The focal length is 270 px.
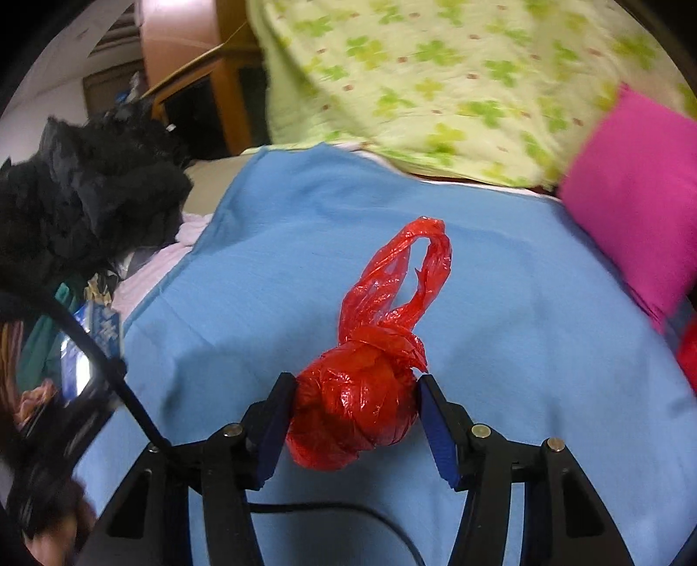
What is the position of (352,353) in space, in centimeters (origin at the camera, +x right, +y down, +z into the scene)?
(0.2, 3.2, 12.0)

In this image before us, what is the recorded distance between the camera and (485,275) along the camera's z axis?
266mm

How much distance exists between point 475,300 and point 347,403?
19.3cm

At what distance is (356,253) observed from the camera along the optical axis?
0.33 metres

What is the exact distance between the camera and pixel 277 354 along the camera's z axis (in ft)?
0.75

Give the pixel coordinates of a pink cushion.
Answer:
(642, 186)

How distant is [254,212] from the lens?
446 millimetres

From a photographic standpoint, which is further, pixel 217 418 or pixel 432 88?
pixel 432 88

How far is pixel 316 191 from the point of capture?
442 mm

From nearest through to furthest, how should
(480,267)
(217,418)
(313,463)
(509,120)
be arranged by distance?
(313,463), (217,418), (480,267), (509,120)

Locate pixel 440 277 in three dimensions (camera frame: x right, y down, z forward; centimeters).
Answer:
(4.8, -0.3, 13.4)

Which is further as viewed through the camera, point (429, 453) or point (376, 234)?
point (376, 234)

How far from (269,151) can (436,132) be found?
0.39 m

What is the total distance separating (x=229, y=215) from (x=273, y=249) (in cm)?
16.2

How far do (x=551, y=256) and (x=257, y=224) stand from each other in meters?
0.46

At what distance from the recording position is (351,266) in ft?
1.01

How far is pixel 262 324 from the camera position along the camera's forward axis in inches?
10.25

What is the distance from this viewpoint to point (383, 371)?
4.37 inches

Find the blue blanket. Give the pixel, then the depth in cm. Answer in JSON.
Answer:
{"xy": [261, 260], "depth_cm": 35.0}

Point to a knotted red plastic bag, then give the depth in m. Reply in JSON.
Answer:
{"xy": [361, 400], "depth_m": 0.100}
